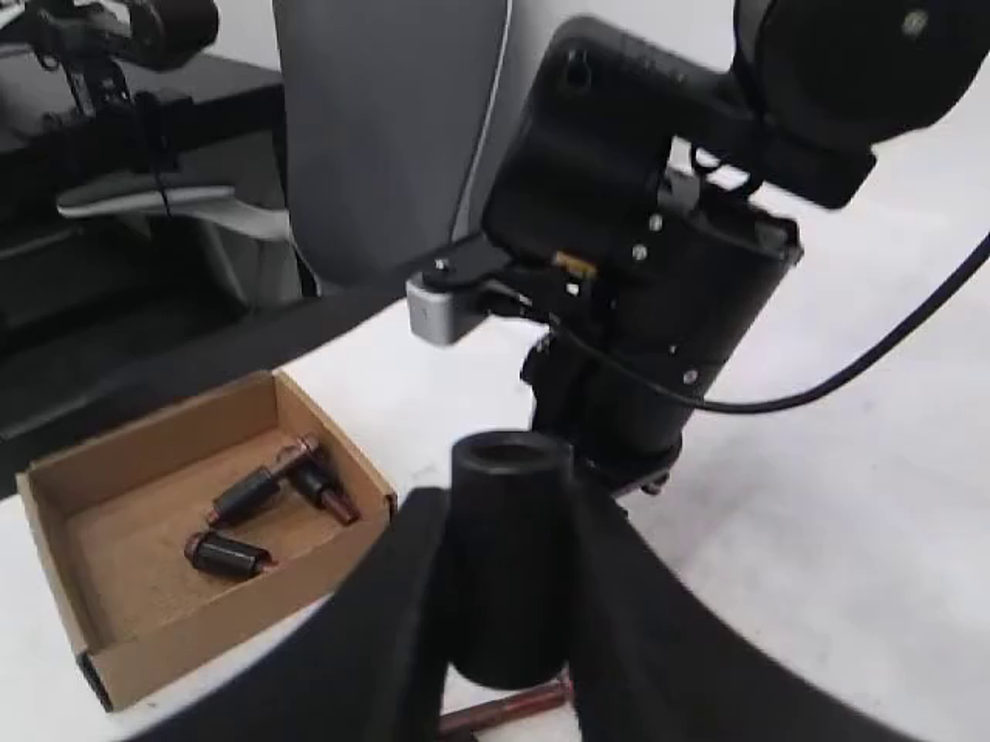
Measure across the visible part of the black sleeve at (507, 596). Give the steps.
True span ≈ 3.6 cm
Edges: (507, 432), (507, 690)
Span in pixels = 690 − 432 = 258 px
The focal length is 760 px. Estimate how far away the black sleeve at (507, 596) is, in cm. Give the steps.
Depth = focal length × true span ÷ span in pixels = 760 × 3.6 ÷ 258 = 10.6 cm
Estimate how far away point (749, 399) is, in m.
0.506
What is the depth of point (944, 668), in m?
0.334
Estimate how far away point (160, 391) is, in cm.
55.7
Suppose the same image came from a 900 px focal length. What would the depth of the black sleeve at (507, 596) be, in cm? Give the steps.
Depth = focal length × true span ÷ span in pixels = 900 × 3.6 ÷ 258 = 12.6 cm
